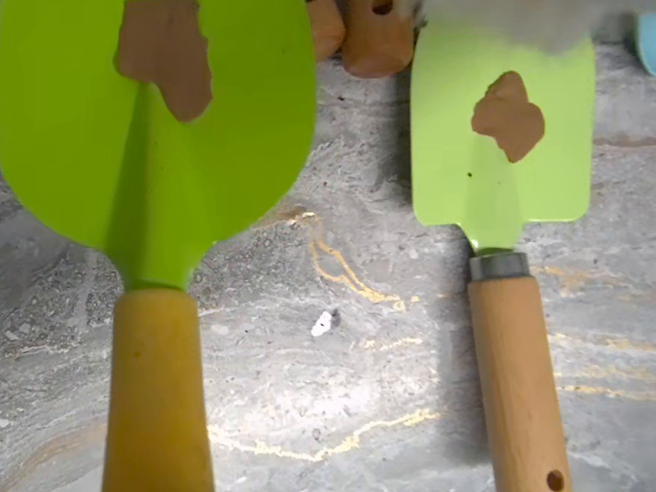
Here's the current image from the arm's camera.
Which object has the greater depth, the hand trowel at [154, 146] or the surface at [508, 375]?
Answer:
The surface at [508, 375] is the more distant one.
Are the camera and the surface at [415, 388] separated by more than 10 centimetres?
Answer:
Yes.
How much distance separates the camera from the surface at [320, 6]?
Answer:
Its depth is about 17.4 centimetres.
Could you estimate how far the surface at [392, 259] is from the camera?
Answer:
Looks like 21.9 centimetres.
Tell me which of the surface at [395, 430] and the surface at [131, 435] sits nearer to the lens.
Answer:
The closer one is the surface at [131, 435].
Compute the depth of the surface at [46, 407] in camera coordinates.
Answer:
It's 19.3 centimetres away.
